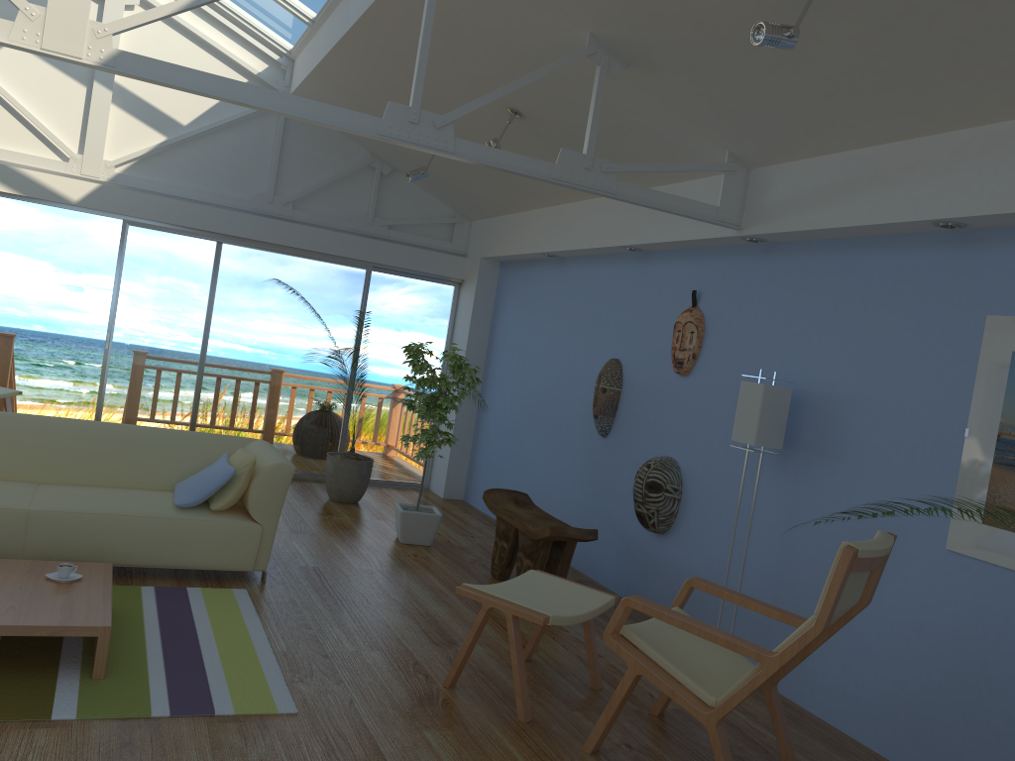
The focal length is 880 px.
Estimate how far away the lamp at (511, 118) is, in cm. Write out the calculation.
Opposite edges: (516, 110), (491, 148)
Actual span: about 27.9 cm
Span in the image = sqrt((516 - 491)^2 + (148 - 110)^2) = 45 px
Depth = focal length * actual span / span in the image = 880 * 27.9 / 45 = 545.6 cm
